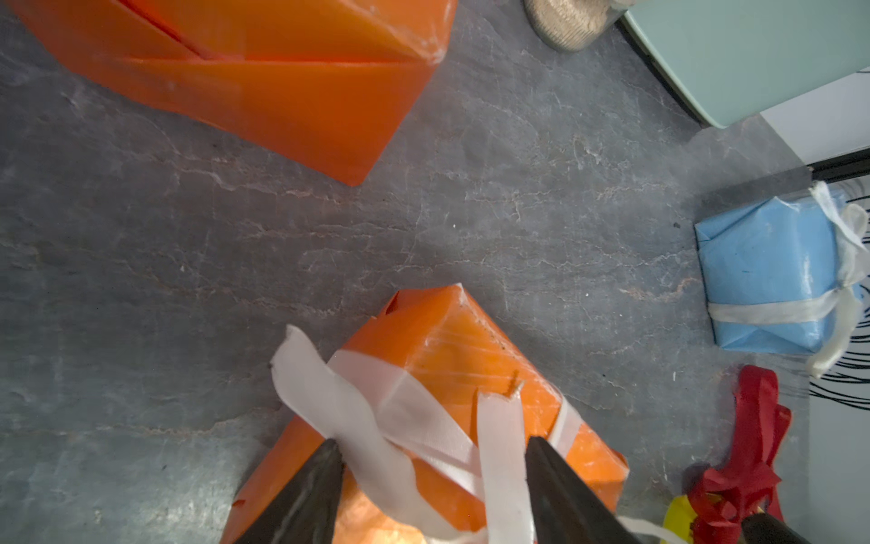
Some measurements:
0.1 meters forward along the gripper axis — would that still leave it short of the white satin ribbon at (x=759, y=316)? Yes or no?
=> Yes.
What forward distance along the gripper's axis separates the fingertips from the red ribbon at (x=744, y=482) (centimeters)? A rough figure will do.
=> Roughly 13 centimeters.
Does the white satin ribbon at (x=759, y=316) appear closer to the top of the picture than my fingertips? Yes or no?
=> Yes.
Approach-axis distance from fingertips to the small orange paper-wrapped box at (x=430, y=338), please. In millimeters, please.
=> Roughly 29 millimeters.
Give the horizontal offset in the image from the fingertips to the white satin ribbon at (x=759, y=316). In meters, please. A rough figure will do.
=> Right 0.32 meters.
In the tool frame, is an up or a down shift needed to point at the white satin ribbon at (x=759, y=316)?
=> Down.
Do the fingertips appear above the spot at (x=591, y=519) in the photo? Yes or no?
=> Yes.
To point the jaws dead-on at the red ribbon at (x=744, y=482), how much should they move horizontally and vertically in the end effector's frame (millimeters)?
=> Right 326 millimeters and down 234 millimeters.
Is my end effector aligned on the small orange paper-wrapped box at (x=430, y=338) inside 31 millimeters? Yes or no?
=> Yes.
